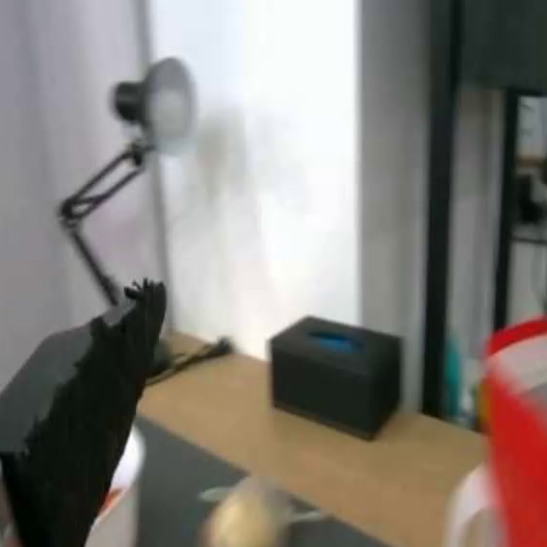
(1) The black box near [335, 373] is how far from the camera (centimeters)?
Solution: Seen from the camera, the black box near [335, 373] lies at a depth of 74.2 cm.
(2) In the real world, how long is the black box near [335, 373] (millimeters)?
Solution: The longest measurement of the black box near [335, 373] is around 223 mm.
